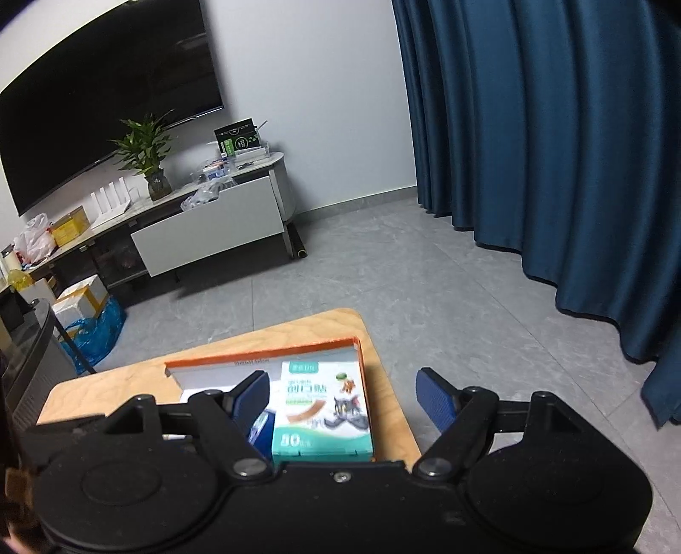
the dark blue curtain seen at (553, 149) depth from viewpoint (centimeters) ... 71.7
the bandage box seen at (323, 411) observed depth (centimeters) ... 23.2
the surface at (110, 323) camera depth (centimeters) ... 114.4
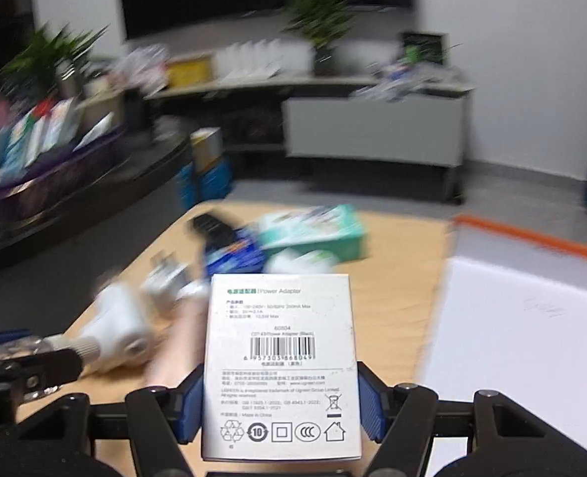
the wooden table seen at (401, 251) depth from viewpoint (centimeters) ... 39.3
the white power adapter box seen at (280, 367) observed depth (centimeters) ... 11.9
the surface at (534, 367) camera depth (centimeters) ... 23.6
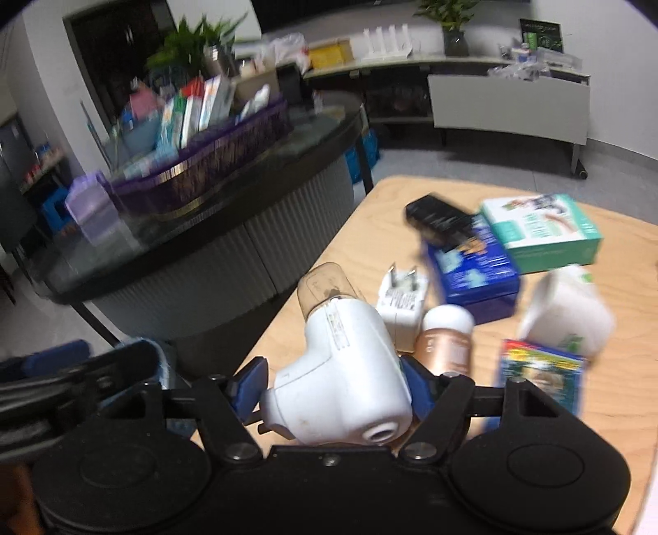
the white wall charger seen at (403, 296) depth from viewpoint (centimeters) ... 18.0
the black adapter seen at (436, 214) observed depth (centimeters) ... 21.3
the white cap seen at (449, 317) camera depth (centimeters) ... 16.8
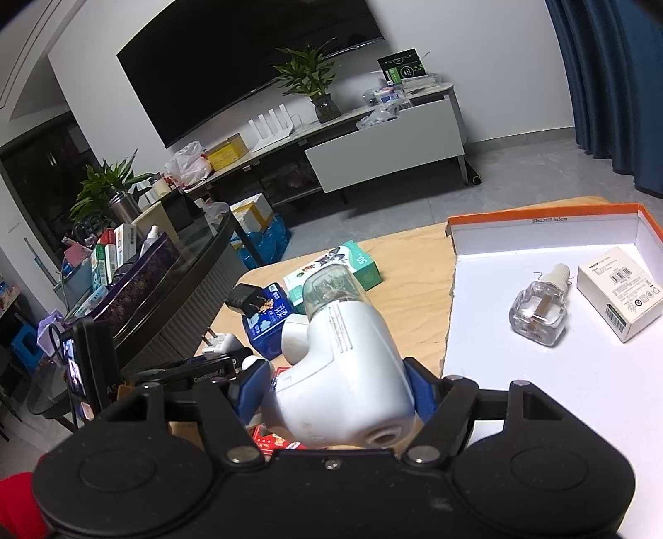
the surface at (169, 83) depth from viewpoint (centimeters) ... 132.9
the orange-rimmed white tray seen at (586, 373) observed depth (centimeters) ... 16.5
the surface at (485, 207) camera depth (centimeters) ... 107.2
